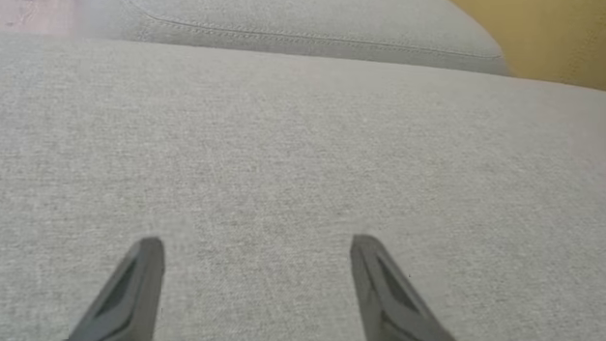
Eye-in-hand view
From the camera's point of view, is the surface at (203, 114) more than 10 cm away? yes
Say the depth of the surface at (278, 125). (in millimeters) 262
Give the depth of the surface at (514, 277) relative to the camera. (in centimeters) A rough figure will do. 21
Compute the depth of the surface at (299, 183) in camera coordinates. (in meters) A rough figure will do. 0.22
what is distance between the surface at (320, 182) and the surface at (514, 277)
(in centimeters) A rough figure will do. 9
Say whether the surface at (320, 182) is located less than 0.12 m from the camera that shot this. no
